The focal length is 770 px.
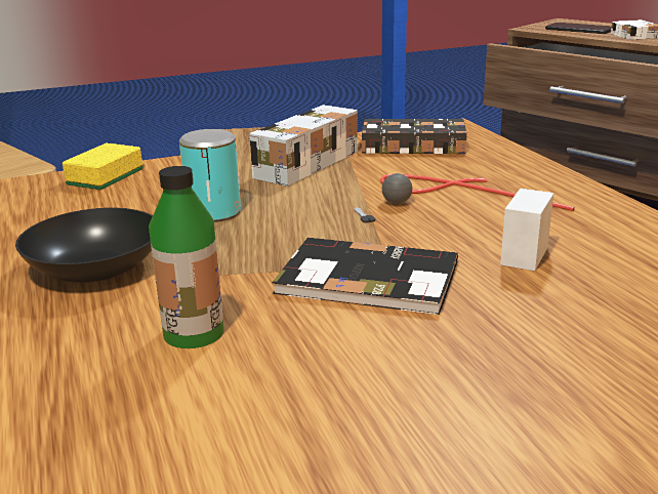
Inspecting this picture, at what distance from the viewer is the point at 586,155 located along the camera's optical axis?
1.791 m

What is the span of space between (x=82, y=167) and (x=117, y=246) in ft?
0.853

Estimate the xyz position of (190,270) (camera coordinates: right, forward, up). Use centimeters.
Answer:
(-12.9, 71.1, -2.1)

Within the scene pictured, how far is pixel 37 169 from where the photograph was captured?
2.138 metres

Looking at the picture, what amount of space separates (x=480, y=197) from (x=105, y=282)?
20.92 inches

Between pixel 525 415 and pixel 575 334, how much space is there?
14.9 cm

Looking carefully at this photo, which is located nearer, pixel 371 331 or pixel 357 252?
pixel 371 331

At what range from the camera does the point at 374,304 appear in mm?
814

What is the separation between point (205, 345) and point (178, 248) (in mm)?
108

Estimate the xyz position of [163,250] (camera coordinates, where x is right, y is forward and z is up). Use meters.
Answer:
(-0.152, 0.705, -0.003)

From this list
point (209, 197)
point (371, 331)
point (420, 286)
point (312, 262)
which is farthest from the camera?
point (209, 197)

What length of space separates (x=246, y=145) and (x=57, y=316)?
61.7 cm

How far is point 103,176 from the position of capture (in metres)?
1.159

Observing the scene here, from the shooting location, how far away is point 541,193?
90.7cm

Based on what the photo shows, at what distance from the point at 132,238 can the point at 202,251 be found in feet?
0.895

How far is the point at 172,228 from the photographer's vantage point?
27.41 inches

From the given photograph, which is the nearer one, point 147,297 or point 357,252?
point 147,297

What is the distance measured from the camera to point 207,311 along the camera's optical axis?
2.417 feet

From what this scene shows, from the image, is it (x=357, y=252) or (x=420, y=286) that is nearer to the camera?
(x=420, y=286)

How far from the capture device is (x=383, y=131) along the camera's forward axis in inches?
50.46

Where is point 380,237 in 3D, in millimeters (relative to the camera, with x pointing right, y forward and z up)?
(66, 978, 12)

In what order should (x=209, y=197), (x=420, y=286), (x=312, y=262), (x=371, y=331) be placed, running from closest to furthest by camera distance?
(x=371, y=331) → (x=420, y=286) → (x=312, y=262) → (x=209, y=197)

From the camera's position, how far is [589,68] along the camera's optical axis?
1.648m
